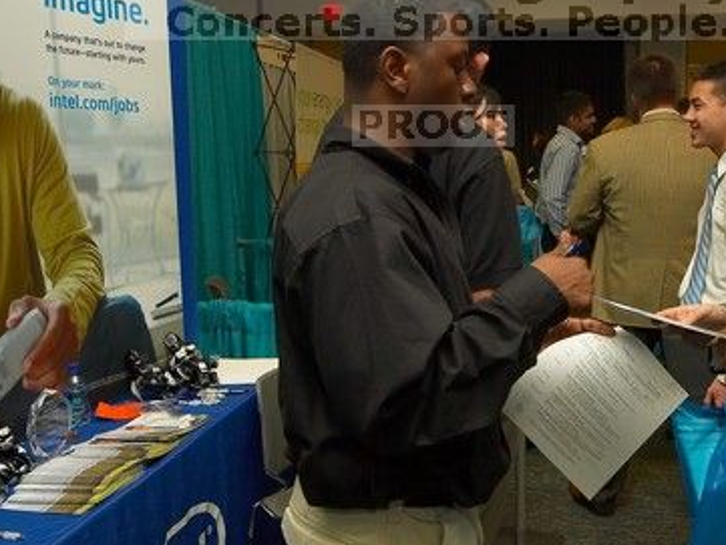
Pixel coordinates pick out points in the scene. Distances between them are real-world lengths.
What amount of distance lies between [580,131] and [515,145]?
4.65m

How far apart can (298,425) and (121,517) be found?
58cm

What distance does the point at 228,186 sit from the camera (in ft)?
11.3

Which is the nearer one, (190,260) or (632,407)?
(632,407)

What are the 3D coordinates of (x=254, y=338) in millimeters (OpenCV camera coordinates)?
(-374, 230, 3016)

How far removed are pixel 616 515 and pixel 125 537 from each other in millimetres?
2238

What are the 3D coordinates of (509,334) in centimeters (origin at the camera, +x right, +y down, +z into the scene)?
(19, 8, 111)

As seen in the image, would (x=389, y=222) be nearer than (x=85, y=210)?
Yes

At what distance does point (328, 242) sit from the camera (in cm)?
110

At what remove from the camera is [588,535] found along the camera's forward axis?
314 centimetres

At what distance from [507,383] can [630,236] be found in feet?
7.87

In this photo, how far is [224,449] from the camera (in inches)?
84.7

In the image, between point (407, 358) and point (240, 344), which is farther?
point (240, 344)

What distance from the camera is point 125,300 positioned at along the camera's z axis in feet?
7.58

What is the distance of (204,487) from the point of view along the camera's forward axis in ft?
6.74

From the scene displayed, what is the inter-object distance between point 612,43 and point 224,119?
7220mm

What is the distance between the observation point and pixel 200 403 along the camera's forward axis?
7.44ft

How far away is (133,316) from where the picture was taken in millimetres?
2354

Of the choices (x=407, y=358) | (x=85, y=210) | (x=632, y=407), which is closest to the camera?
(x=407, y=358)

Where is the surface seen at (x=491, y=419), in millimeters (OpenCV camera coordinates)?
(169, 193, 1114)

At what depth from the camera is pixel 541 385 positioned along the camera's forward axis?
134cm

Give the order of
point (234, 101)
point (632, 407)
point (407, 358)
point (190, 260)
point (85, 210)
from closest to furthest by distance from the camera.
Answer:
1. point (407, 358)
2. point (632, 407)
3. point (85, 210)
4. point (190, 260)
5. point (234, 101)

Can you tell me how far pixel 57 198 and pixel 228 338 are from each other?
43.4 inches
